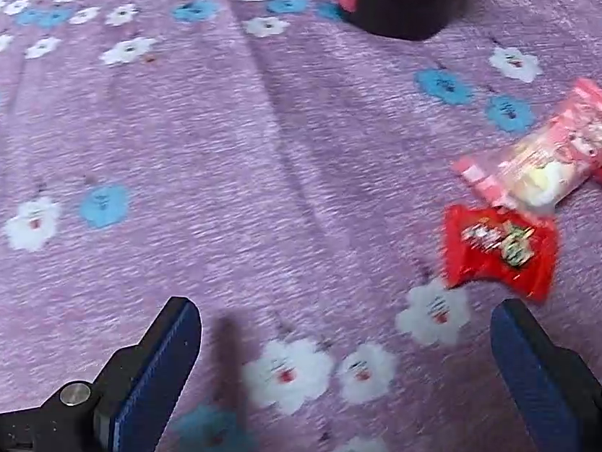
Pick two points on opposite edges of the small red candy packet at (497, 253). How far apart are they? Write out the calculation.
Physical size: about 2.4 cm
Endpoints: (493, 280), (505, 208)
Apparent size = sqrt((505 - 493)^2 + (280 - 208)^2) = 73 px
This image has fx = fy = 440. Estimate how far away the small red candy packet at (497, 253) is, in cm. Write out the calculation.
Distance from the camera = focal length * physical size / apparent size = 440 * 2.4 / 73 = 14.5 cm
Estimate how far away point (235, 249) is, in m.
0.143
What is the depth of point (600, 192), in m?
0.166
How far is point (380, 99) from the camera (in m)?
0.181
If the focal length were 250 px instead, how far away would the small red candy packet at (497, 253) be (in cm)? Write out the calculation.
Distance from the camera = focal length * physical size / apparent size = 250 * 2.4 / 73 = 8.2 cm
